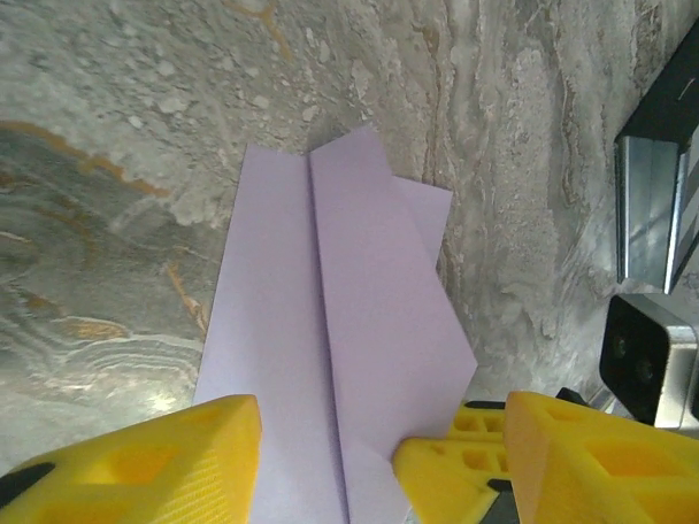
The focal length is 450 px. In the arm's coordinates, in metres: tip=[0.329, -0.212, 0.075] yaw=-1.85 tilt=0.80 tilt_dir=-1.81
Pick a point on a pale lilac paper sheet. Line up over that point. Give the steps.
Pale lilac paper sheet: pixel (267, 348)
Going straight down, the gripper lands at: (233, 311)
Error right in the picture ≈ 0.009 m
Error up in the picture ≈ -0.017 m
Picture right, in the arm's axes = (cos(yaw), sin(yaw)) = (cos(-1.85), sin(-1.85)) = (-0.276, -0.961)
Picture up, in the arm's axes = (-sin(yaw), cos(yaw)) = (0.961, -0.276)
Move = error right × picture right + error up × picture up = 0.009 × (-0.276, -0.961) + (-0.017) × (0.961, -0.276) = (-0.019, -0.004) m
New position = tip + move = (0.329, -0.212) + (-0.019, -0.004) = (0.310, -0.216) m
Distance to move = √((-0.019)² + (-0.004)²) = 0.019 m
Lined up before moving (within 0.02 m)? 0.019 < 0.02, so yes
